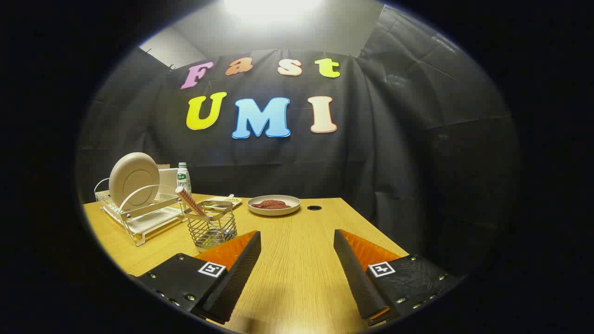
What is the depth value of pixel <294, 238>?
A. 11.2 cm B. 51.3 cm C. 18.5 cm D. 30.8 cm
D.

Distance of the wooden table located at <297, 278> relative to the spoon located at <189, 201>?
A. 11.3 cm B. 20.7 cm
B.

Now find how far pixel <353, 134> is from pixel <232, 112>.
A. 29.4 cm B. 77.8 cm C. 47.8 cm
B.

